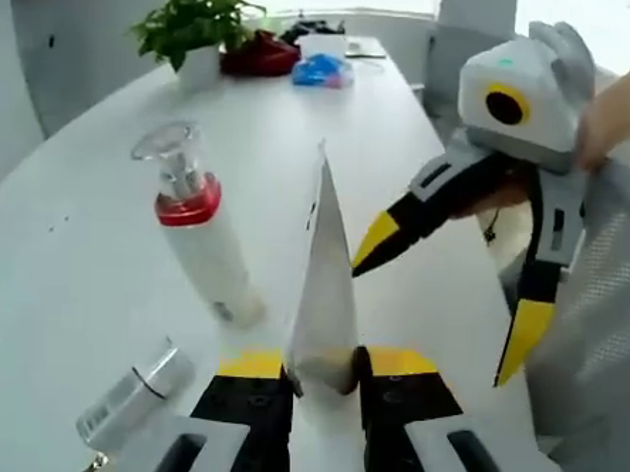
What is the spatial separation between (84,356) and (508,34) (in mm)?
2567

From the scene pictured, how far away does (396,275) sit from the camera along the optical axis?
27.7 cm

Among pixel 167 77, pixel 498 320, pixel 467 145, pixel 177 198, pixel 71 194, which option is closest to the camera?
pixel 177 198

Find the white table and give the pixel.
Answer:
(46, 283)

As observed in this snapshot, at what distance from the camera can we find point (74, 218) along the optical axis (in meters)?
0.36

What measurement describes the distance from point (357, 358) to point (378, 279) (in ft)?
0.59

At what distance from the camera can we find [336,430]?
0.18 metres

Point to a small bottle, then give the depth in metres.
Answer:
(134, 397), 0.169 metres

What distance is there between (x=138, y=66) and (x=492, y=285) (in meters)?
2.65

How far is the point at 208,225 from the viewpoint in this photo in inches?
6.50

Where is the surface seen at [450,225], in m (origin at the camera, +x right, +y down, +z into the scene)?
(0.154, -0.011, 0.320)

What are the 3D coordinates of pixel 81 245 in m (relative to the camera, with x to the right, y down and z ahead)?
(-0.319, 0.018, 0.322)

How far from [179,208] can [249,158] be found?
30.9cm

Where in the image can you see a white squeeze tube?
[323, 283]

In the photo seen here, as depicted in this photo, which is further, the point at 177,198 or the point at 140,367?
the point at 140,367

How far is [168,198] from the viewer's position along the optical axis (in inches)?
5.95

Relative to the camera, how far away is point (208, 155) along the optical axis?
0.46 m

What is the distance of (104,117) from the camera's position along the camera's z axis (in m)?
0.73

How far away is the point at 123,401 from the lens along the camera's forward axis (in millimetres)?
163

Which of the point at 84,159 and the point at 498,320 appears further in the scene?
the point at 84,159
